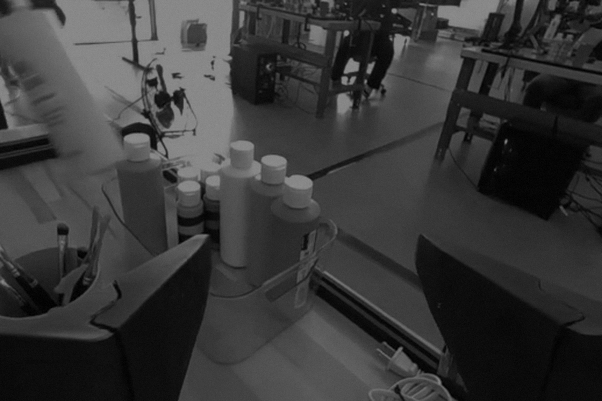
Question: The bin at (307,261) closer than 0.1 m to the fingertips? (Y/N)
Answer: N

